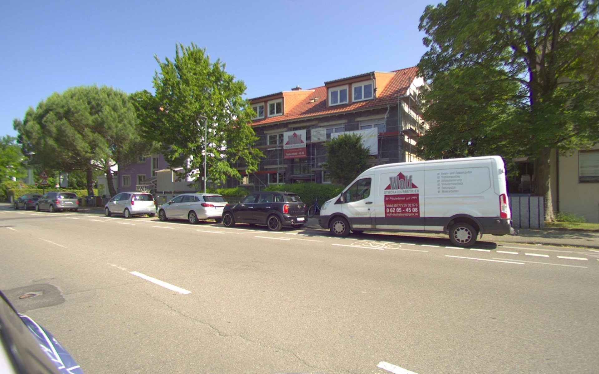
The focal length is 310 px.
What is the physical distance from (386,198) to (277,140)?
17318 mm

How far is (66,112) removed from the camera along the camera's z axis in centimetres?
2543

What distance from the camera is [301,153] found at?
2323 centimetres

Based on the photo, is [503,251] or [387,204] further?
[387,204]

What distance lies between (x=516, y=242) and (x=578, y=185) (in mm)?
9563

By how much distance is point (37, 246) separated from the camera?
855 centimetres

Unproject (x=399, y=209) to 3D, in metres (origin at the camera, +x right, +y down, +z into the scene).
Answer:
(3.18, 0.69, 9.48)

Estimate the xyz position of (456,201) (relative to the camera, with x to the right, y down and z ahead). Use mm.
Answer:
(4514, 420, 8666)

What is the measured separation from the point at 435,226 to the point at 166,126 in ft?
58.3

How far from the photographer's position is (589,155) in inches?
604

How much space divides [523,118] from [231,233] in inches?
485

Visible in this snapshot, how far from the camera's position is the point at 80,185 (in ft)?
164

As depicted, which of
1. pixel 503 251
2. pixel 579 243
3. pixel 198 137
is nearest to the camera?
pixel 503 251

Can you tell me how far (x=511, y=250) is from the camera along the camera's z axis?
319 inches

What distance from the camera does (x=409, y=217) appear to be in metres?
9.31

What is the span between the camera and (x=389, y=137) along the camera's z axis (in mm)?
20117

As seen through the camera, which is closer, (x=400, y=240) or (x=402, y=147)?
(x=400, y=240)

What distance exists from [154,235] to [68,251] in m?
3.31

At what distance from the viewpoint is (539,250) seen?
8.09 metres

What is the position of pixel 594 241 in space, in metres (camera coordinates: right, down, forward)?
(8.75, 1.58, 9.08)

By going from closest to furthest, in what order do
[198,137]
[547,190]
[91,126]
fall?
[547,190] → [198,137] → [91,126]

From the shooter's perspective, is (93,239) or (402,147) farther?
(402,147)

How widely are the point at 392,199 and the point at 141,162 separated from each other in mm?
27866
